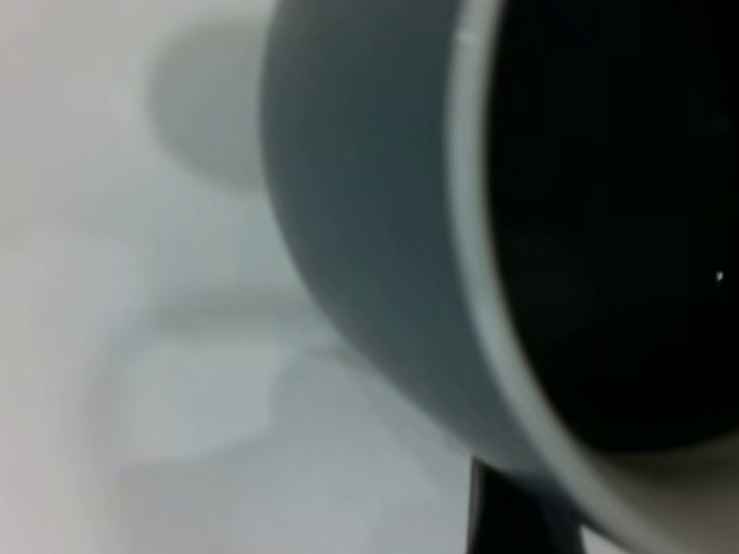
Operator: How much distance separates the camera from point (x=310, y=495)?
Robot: around 16.8 centimetres
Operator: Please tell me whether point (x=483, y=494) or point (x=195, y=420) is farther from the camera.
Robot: point (x=195, y=420)
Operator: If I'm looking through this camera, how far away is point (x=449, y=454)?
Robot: around 17.4 centimetres
